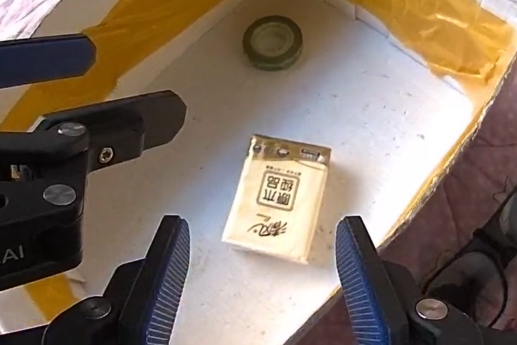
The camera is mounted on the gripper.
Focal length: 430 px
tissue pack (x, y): (277, 200)
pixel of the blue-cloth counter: No blue-cloth counter visible
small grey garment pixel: Not found
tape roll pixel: (272, 41)
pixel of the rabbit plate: Rabbit plate not visible
